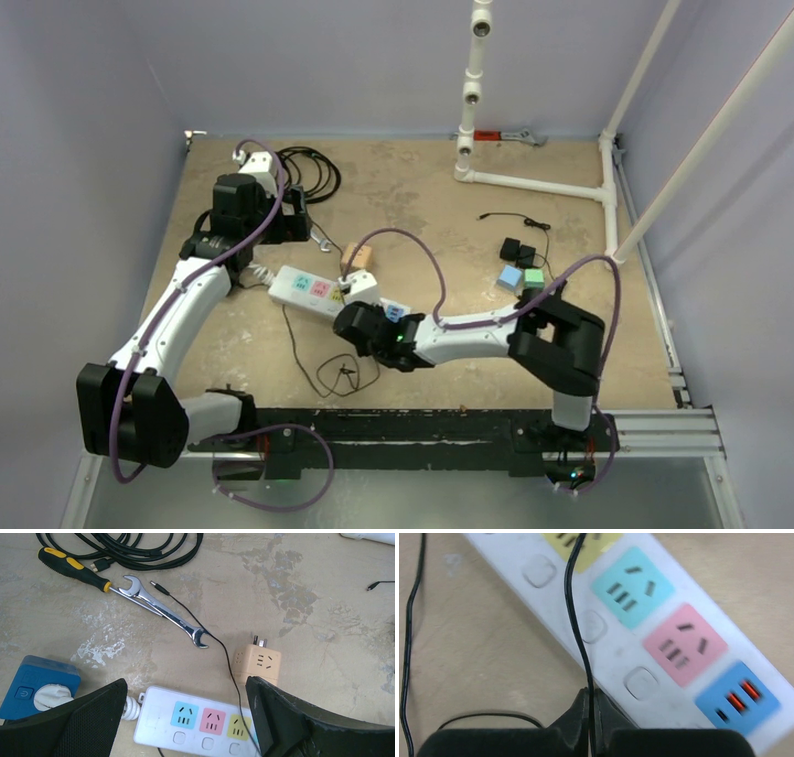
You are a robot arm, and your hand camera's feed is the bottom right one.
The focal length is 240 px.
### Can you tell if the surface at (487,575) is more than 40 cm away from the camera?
No

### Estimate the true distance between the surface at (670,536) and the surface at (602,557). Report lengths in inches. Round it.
2 in

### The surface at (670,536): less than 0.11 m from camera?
No

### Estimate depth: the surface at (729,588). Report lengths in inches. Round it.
6 in

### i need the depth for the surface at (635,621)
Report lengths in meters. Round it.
0.13 m

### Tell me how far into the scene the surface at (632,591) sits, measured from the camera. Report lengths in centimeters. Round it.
13 cm

